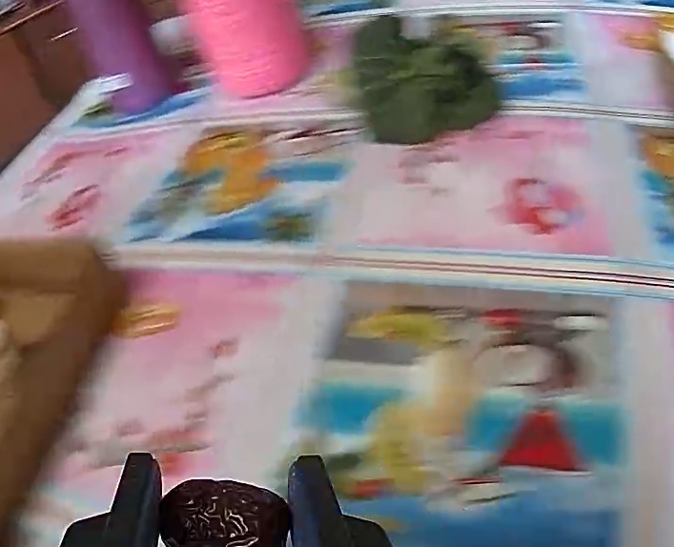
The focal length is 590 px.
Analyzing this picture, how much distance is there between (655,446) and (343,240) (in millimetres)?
172

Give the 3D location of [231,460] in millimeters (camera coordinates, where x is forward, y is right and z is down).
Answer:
(209, -38, 70)

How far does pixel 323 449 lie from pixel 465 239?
12.2 cm

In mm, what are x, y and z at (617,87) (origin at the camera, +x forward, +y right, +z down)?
(355, 196, -127)

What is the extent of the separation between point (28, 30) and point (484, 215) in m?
1.404

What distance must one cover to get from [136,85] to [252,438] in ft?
1.146

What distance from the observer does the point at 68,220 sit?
36.0 cm

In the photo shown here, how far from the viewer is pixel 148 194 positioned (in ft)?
1.178

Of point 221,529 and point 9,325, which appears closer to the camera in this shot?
point 221,529

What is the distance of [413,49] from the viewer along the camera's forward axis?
0.342m

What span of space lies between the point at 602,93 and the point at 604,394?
0.236m

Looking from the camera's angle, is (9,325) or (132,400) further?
(9,325)

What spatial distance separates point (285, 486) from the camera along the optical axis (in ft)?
0.650

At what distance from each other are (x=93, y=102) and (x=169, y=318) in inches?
12.71

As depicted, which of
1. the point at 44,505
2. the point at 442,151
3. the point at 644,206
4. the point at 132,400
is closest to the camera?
the point at 44,505

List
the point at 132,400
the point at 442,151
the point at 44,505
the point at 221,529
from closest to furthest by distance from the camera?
the point at 221,529 < the point at 44,505 < the point at 132,400 < the point at 442,151

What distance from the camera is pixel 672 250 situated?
244 mm

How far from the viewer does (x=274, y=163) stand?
0.355 meters

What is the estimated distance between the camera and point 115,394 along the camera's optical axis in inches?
9.58

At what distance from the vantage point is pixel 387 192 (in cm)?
31.1

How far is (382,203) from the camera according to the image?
306 millimetres

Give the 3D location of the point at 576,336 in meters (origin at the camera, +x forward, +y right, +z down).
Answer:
(0.221, 0.097, 0.023)

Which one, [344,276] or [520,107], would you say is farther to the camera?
[520,107]
